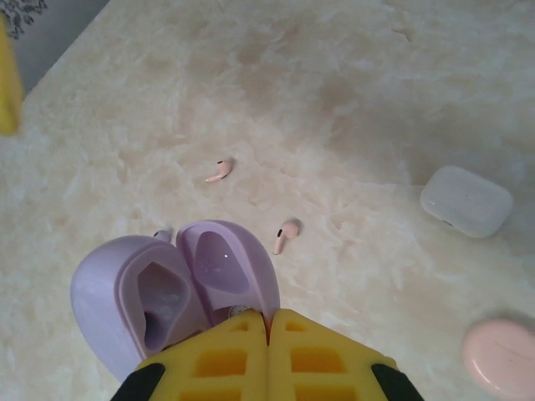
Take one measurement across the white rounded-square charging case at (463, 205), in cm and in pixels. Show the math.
Physical size: about 4.4 cm
Edges: (452, 226), (480, 176)
Apparent size = sqrt((480 - 452)^2 + (226 - 176)^2) = 57 px
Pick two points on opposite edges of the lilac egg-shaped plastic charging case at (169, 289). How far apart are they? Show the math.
Physical size: about 5.0 cm
Edges: (78, 325), (266, 252)
Apparent size = sqrt((266 - 78)^2 + (325 - 252)^2) = 202 px
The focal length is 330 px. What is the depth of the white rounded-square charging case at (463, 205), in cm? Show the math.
Depth = focal length * physical size / apparent size = 330 * 4.4 / 57 = 25.5 cm
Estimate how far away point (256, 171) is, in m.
0.344
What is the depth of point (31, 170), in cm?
47.1
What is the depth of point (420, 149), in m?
0.295
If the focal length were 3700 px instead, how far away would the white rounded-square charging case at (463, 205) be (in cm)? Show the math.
Depth = focal length * physical size / apparent size = 3700 * 4.4 / 57 = 285.6 cm
